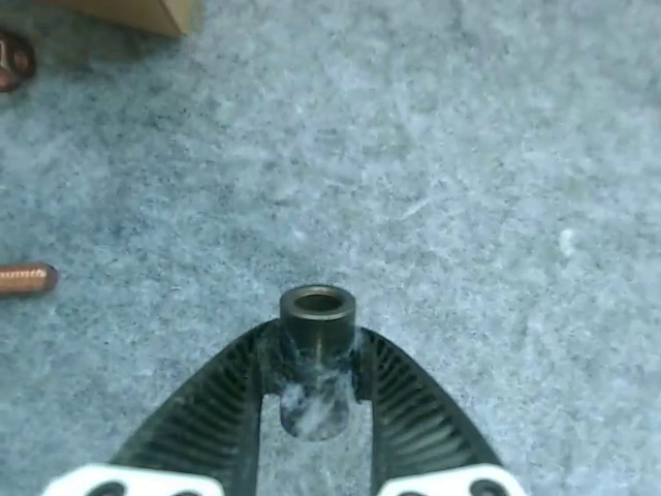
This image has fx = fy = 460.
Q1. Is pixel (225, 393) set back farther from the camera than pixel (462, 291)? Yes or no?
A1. No

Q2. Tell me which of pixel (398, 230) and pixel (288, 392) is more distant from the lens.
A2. Pixel (398, 230)

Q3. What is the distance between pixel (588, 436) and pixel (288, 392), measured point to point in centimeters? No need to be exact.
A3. 11 centimetres

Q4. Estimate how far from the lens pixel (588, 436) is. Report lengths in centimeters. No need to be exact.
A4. 15 centimetres

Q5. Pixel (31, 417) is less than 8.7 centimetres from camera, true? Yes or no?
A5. No

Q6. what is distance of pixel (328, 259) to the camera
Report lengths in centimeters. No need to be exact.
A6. 16 centimetres

